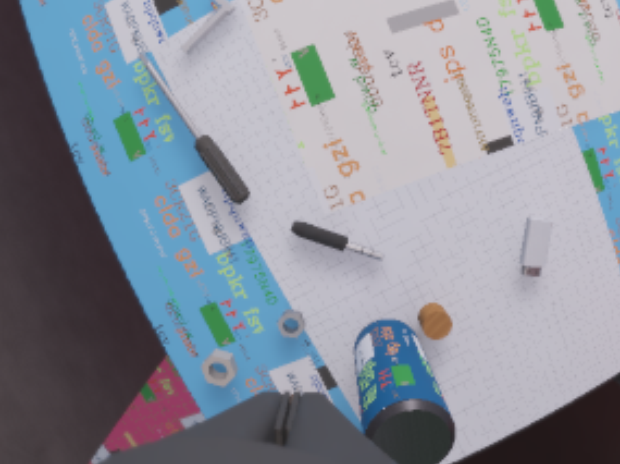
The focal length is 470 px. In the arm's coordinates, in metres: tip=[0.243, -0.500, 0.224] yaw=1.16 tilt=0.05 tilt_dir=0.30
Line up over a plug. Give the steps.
Plug: at (331, 240)
Spot straight below the gripper: (317, 241)
Error right in the image ≈ 0.011 m
Error up in the image ≈ 0.000 m
Image right, in the arm's axes = (cos(yaw), sin(yaw)) = (cos(1.16), sin(1.16)) = (0.399, 0.917)
Image up, in the arm's axes = (-sin(yaw), cos(yaw)) = (-0.917, 0.399)
Move = error right × image right + error up × image up = 0.011 × (0.399, 0.917) + 0.000 × (-0.917, 0.399) = (0.004, 0.010) m
Goal = tip + move = (0.243, -0.500) + (0.004, 0.010) = (0.247, -0.490) m
Distance to move = √(0.004² + 0.010²) = 0.011 m
Lined up before the move (within 0.02 m)? 0.011 < 0.02, so yes
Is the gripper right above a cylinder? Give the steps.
Cylinder: at (434, 321)
Spot straight below the gripper: (317, 241)
Error right in the image ≈ 0.088 m
Error up in the image ≈ -0.059 m
Image right, in the arm's axes = (cos(yaw), sin(yaw)) = (cos(1.16), sin(1.16)) = (0.399, 0.917)
Image up, in the arm's axes = (-sin(yaw), cos(yaw)) = (-0.917, 0.399)
Move = error right × image right + error up × image up = 0.088 × (0.399, 0.917) + (-0.059) × (-0.917, 0.399) = (0.089, 0.057) m
Goal = tip + move = (0.243, -0.500) + (0.089, 0.057) = (0.332, -0.443) m
Distance to move = √(0.089² + 0.057²) = 0.106 m
Lined up (within 0.02 m)? 0.106 ≥ 0.02, so no
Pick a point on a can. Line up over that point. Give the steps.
Can: at (401, 397)
Spot straight below the gripper: (317, 241)
Error right in the image ≈ 0.048 m
Error up in the image ≈ -0.063 m
Image right, in the arm's axes = (cos(yaw), sin(yaw)) = (cos(1.16), sin(1.16)) = (0.399, 0.917)
Image up, in the arm's axes = (-sin(yaw), cos(yaw)) = (-0.917, 0.399)
Move = error right × image right + error up × image up = 0.048 × (0.399, 0.917) + (-0.063) × (-0.917, 0.399) = (0.077, 0.019) m
Goal = tip + move = (0.243, -0.500) + (0.077, 0.019) = (0.320, -0.481) m
Distance to move = √(0.077² + 0.019²) = 0.079 m
Lined up before the move (within 0.02 m)? 0.079 ≥ 0.02, so no
